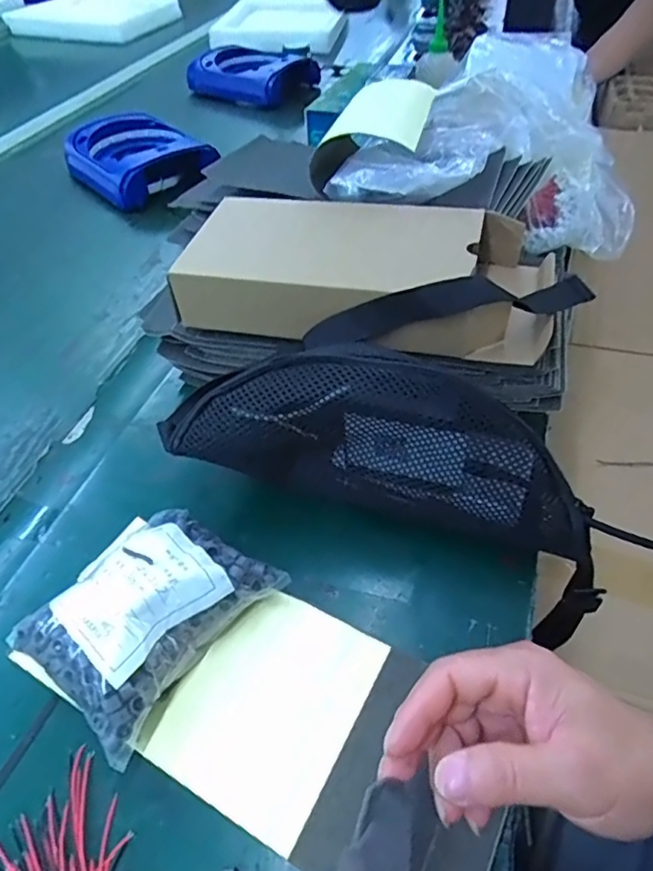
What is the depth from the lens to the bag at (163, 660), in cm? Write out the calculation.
Edge pixels: (280, 570), (109, 765)
Physical size across the line of sight ~ 15.9 cm
Apparent size = sqrt((280 - 109)**2 + (765 - 570)**2) = 259 px
Focal length ~ 570 px
Distance from the camera = focal length * physical size / apparent size = 570 * 15.9 / 259 = 35.0 cm
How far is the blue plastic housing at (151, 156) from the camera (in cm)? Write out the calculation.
Edge pixels: (64, 156), (219, 156)
Physical size across the line of sight ~ 23.0 cm
Apparent size = 219 - 64 = 155 px
Distance from the camera = focal length * physical size / apparent size = 570 * 23.0 / 155 = 84.6 cm
